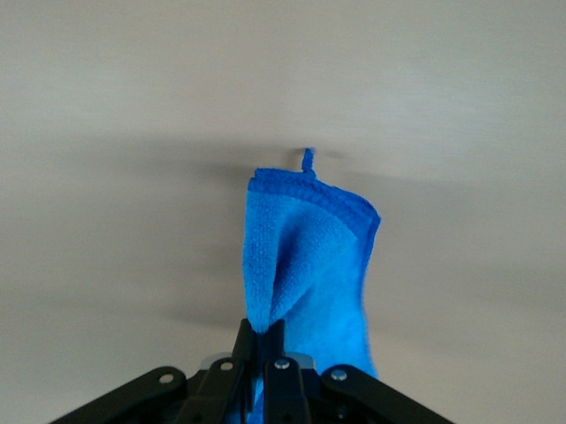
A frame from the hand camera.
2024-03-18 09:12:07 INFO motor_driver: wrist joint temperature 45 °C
How far away does the towel @ (305, 256) sit from the point where this was shot? Roughly is fine.
approximately 0.15 m
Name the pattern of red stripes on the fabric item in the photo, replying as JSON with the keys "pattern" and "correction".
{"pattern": null, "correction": "The fabric has no red stripes; it is plain blue."}
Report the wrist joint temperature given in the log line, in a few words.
45 °C
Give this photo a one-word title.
Gripped
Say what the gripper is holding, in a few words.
A blue cloth
